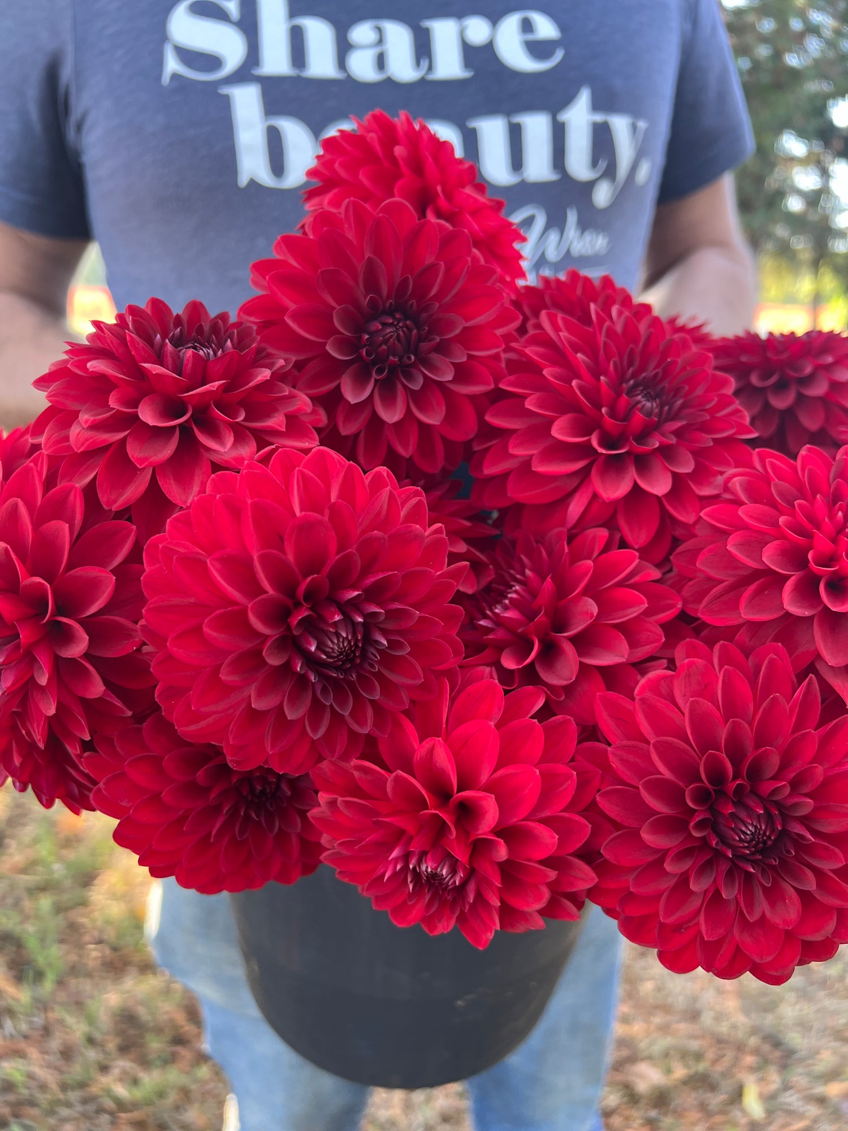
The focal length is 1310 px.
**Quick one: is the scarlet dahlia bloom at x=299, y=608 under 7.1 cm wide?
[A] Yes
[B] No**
B

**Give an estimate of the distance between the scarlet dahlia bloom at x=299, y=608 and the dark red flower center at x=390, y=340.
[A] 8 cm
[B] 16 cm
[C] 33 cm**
B

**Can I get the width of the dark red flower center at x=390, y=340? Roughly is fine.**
3 cm.

